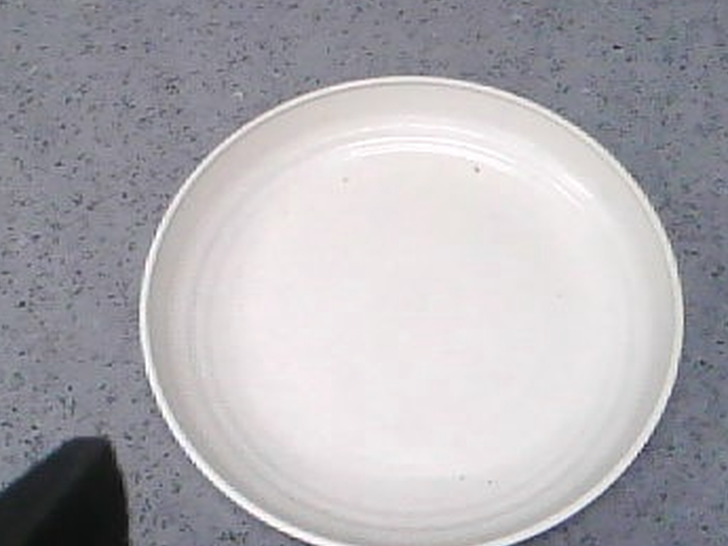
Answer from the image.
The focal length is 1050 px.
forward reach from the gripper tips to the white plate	25.9 cm
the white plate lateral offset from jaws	0.7 cm to the left
